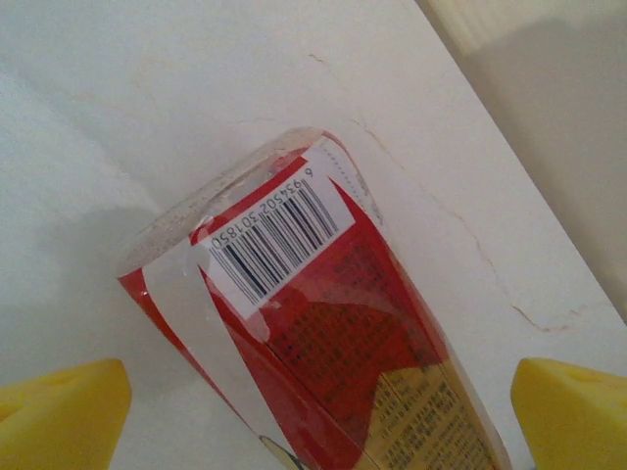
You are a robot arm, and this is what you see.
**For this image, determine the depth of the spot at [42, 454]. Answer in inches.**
2.6 in.

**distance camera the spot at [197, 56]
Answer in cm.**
Around 13.9 cm.

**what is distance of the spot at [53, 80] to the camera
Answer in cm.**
Maybe 11.9 cm.

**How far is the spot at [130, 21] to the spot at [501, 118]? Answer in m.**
Roughly 0.190 m in a straight line.

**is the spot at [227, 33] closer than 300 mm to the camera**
Yep

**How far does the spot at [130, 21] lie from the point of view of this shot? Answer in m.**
The spot at [130, 21] sits about 0.129 m away.

